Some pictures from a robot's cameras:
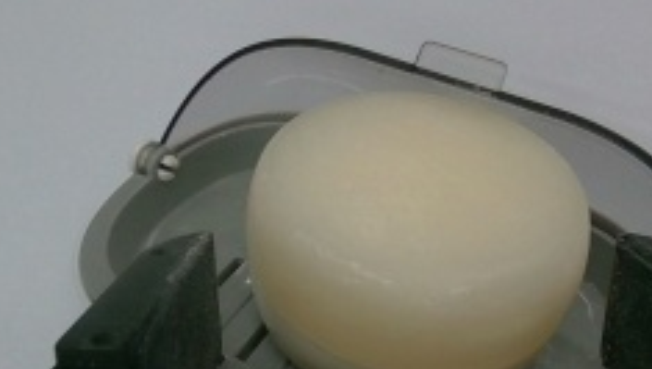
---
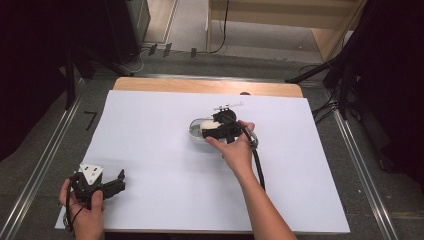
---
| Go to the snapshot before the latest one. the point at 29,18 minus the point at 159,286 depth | 17.6 centimeters |
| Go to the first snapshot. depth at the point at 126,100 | 22.5 centimeters |
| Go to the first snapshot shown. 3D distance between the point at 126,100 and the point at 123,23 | 3.6 centimeters |
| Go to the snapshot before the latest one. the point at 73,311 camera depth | 19.1 centimeters |
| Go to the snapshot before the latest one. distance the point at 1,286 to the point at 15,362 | 2.8 centimeters |
